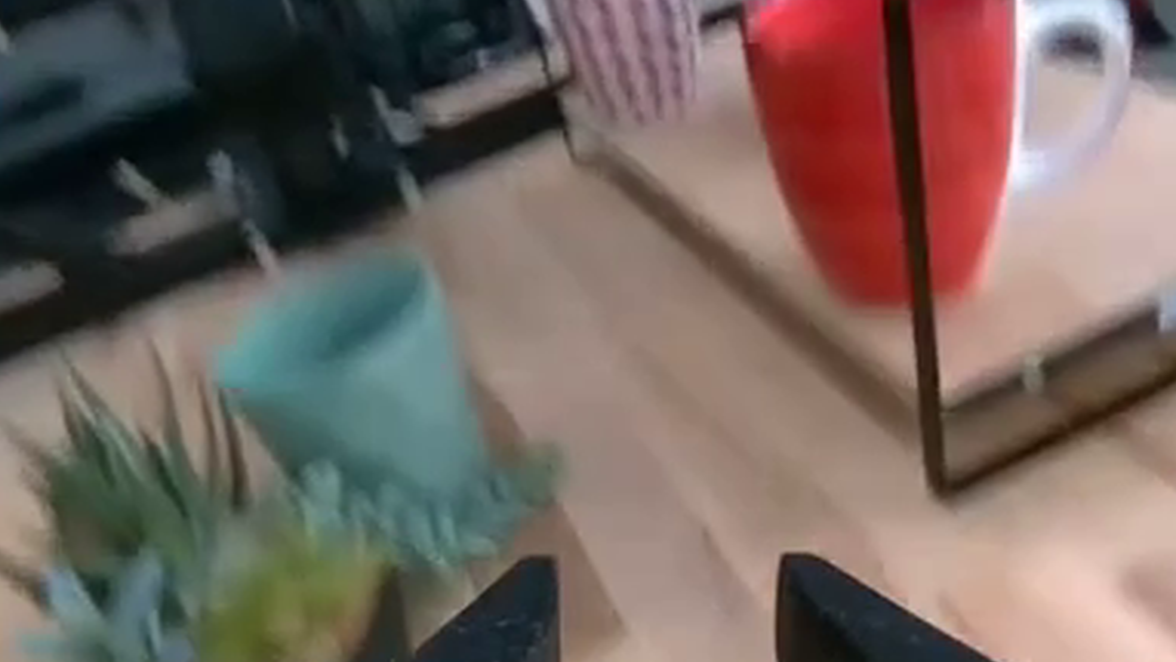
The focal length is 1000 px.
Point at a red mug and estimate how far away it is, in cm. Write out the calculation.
Location: (989, 23)
Edge pixels: (773, 169), (1131, 64)
Span in pixels = √((1131 - 773)² + (169 - 64)²) = 373 px
True span ≈ 11.7 cm
Depth = focal length · true span / span in pixels = 1000 · 11.7 / 373 = 31.4 cm
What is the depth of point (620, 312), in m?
0.506
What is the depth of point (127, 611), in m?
0.268
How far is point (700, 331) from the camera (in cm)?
47.0
